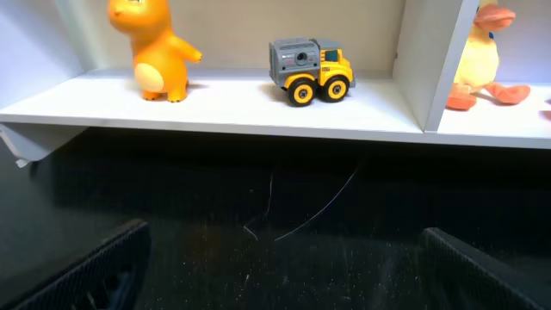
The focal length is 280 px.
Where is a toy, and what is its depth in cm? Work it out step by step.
Location: (308, 64)
Opposite edges: (312, 40), (312, 100)
Span in the image = 100 - 40 = 60 px
True span ≈ 6.7 cm
Depth = focal length × true span / span in the image = 280 × 6.7 / 60 = 31.3 cm
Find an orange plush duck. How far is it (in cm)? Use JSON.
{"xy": [479, 64], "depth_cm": 31.0}
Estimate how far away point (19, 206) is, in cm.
34.5
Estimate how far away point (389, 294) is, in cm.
23.2
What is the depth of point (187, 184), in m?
0.366
